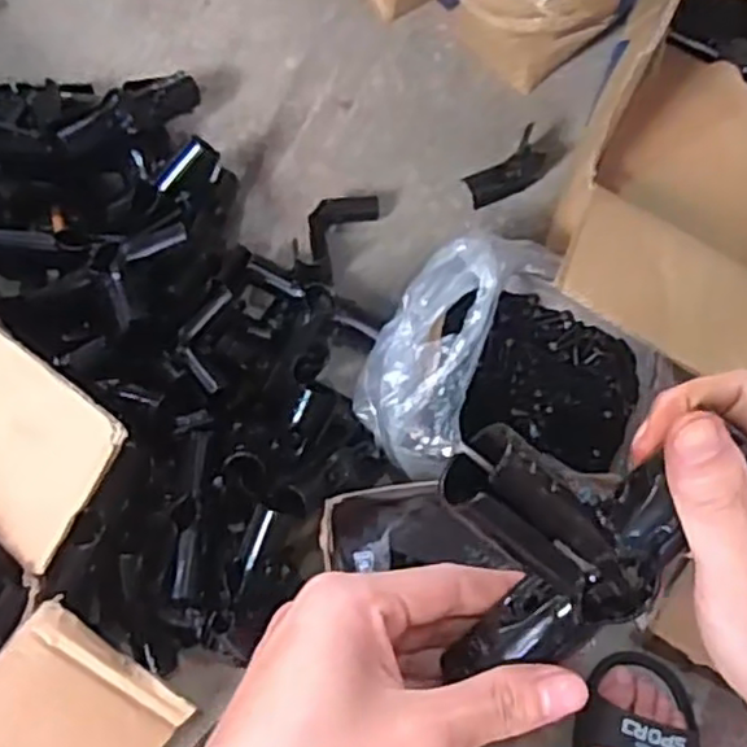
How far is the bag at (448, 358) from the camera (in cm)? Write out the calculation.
Edge pixels: (357, 380), (672, 380)
True span ~ 25.9 cm
Apparent span = 672 - 357 = 315 px
Focal length ~ 850 px
Distance = focal length * true span / apparent span = 850 * 25.9 / 315 = 69.9 cm
